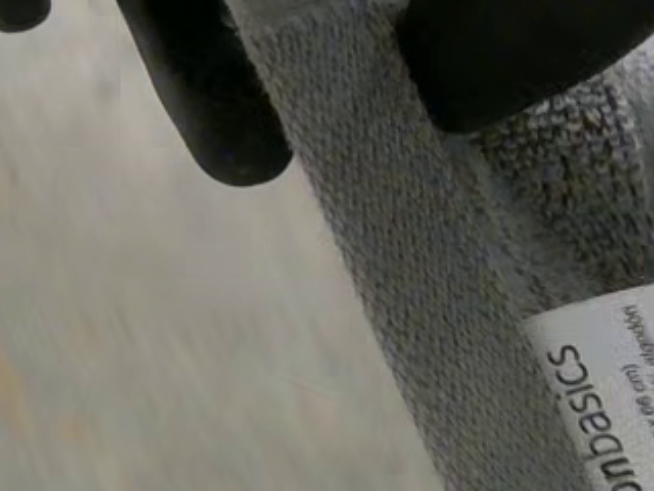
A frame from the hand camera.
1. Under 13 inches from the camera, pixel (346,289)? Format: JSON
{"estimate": false}
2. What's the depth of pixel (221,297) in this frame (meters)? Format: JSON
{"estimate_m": 0.587}
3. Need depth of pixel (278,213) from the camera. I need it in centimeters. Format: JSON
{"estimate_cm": 61.7}
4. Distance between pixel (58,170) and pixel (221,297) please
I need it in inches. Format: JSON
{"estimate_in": 6.4}
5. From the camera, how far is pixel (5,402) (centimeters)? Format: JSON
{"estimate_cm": 54.0}
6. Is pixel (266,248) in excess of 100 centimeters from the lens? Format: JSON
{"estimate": false}
